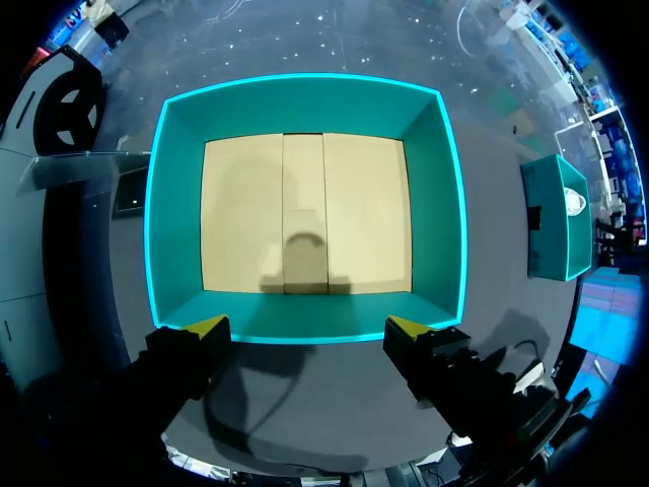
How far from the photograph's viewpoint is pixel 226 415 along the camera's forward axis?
0.336 m

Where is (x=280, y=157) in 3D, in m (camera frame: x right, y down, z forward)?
(-0.059, -0.137, 0.323)

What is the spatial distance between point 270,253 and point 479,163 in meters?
0.462

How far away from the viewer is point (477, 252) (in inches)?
13.65

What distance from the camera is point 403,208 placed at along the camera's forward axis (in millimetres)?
333

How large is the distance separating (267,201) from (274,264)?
98mm

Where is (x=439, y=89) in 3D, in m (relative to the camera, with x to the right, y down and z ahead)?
(0.278, -0.348, 0.335)

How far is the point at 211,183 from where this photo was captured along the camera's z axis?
32.1cm

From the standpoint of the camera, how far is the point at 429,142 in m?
0.246

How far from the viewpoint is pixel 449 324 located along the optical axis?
0.665 ft

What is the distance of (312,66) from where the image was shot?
326 millimetres

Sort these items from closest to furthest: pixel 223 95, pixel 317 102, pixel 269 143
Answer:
1. pixel 223 95
2. pixel 317 102
3. pixel 269 143

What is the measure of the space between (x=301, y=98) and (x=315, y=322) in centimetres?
28.0

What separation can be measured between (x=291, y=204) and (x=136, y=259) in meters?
0.344

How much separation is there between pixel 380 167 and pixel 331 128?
104 mm

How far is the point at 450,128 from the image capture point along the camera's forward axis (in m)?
0.201

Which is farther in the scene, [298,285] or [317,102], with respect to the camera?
[298,285]

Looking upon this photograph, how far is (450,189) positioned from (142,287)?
1.811 ft

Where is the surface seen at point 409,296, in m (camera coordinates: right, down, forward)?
(0.142, 0.083, 0.303)

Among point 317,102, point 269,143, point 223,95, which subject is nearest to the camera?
point 223,95

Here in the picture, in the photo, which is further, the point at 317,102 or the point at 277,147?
the point at 277,147

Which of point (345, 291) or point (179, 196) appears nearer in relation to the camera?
point (179, 196)

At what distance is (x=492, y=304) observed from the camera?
35.2 centimetres
